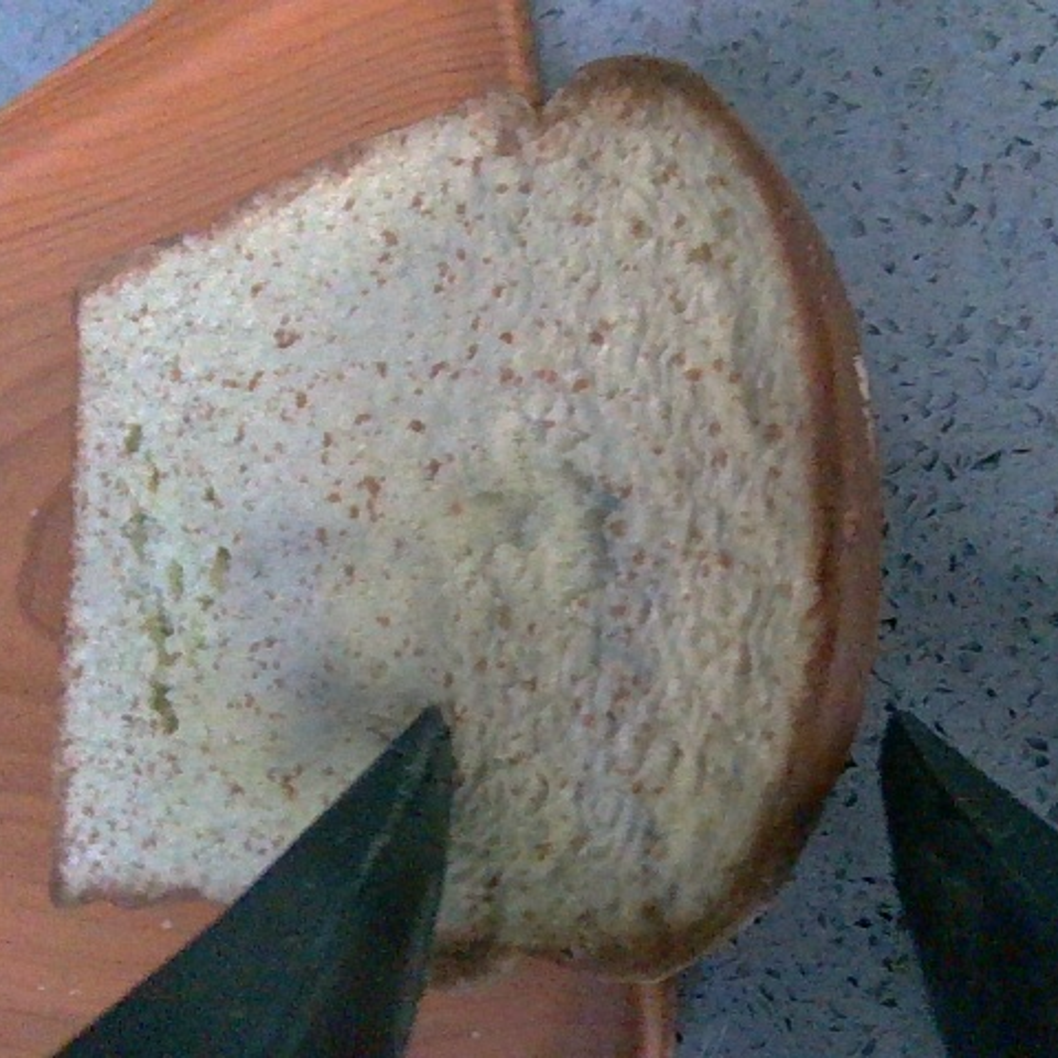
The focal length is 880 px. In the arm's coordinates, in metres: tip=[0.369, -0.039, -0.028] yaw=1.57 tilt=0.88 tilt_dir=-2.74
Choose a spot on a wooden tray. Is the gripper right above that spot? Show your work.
Wooden tray: pixel (208, 100)
Spot straight below the gripper: (666, 736)
Error right in the picture ≈ -0.106 m
Error up in the picture ≈ 0.133 m
Picture right, in the arm's axes = (cos(yaw), sin(yaw)) = (cos(1.57), sin(1.57)) = (0.001, 1.000)
Picture up, in the arm's axes = (-sin(yaw), cos(yaw)) = (-1.000, 0.001)
Move = error right × picture right + error up × picture up = -0.106 × (0.001, 1.000) + 0.133 × (-1.000, 0.001) = (-0.133, -0.106) m
Target = tip + move = (0.369, -0.039) + (-0.133, -0.106) = (0.236, -0.145) m
Distance to move = √((-0.133)² + (-0.106)²) = 0.170 m
Lined up (within 0.02 m)? 0.170 ≥ 0.02, so no
